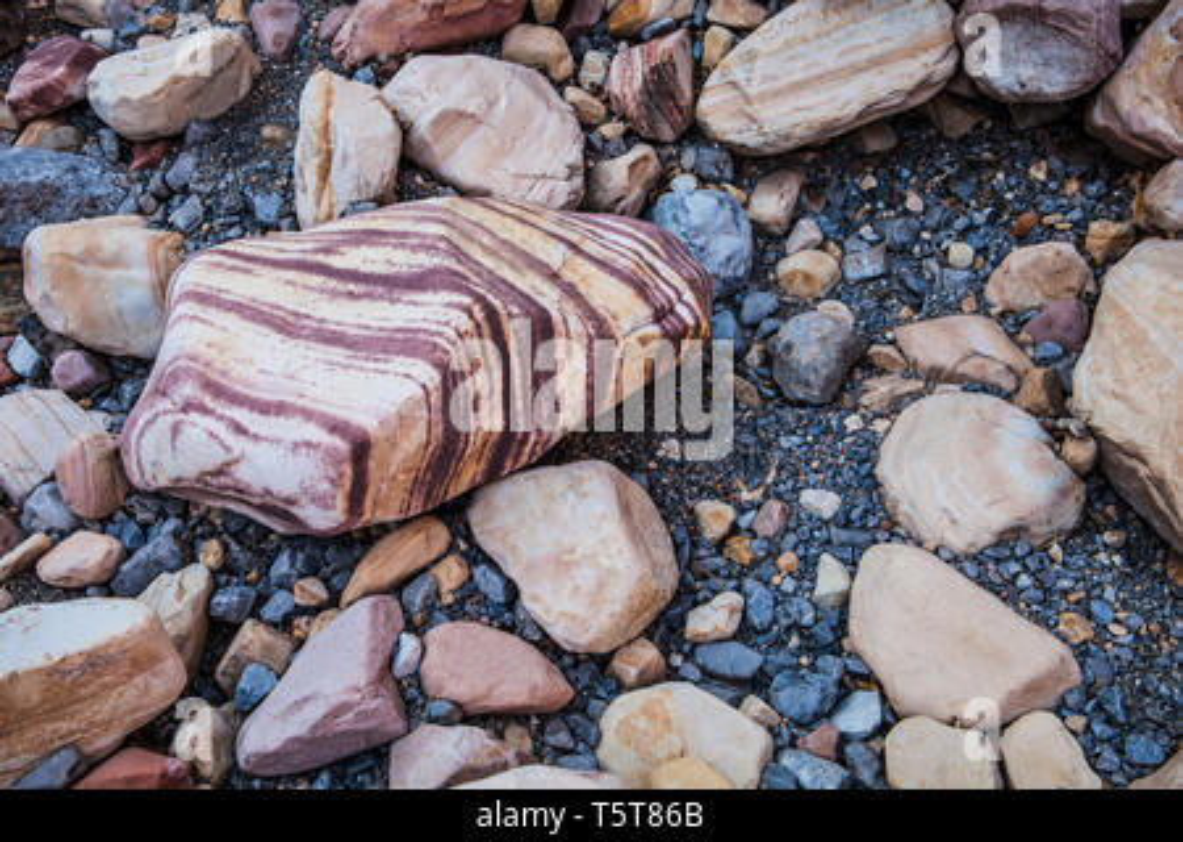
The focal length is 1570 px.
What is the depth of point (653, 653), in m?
0.92
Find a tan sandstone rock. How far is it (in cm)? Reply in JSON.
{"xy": [950, 643], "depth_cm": 90.0}
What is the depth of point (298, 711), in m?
0.87
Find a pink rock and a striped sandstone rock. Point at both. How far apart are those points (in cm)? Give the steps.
Pink rock: pixel (329, 695), depth ≈ 87.4 cm
Striped sandstone rock: pixel (393, 356), depth ≈ 90.5 cm
Gap in the image plane ≈ 19.2 cm
Depth gap = 90.5 - 87.4 = 3.1 cm
Straight-line distance = √(gap in the image plane² + depth gap²) = √(19.2² + 3.1²) = 19.4 cm
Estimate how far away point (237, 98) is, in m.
1.11
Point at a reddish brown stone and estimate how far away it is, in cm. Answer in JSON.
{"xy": [490, 672], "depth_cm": 90.0}
